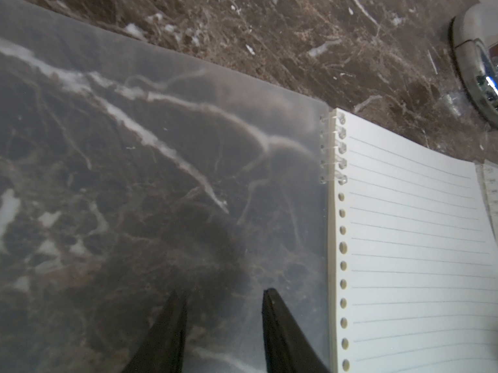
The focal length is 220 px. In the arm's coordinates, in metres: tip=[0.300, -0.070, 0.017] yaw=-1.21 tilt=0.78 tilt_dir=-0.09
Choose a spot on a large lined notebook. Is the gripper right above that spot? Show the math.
Large lined notebook: pixel (425, 311)
Where the gripper would land: (214, 294)
Offset right in the image ≈ 0.161 m
Offset up in the image ≈ -0.027 m
Image right, in the arm's axes = (cos(yaw), sin(yaw)) = (cos(-1.21), sin(-1.21)) = (0.353, -0.936)
Image up, in the arm's axes = (-sin(yaw), cos(yaw)) = (0.936, 0.353)
Move = offset right · image right + offset up · image up = 0.161 · (0.353, -0.936) + (-0.027) · (0.936, 0.353) = (0.032, -0.160) m
Goal = tip + move = (0.300, -0.070) + (0.032, -0.160) = (0.332, -0.230) m
Distance to move = √(0.032² + (-0.160)²) = 0.163 m
Lined up (within 0.02 m)? 0.163 ≥ 0.02, so no
